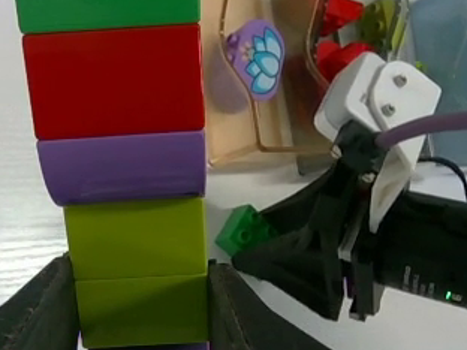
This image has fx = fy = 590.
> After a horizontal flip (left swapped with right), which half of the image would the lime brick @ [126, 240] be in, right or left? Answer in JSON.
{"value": "right"}
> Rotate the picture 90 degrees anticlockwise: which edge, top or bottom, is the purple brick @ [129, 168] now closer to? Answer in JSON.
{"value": "bottom"}
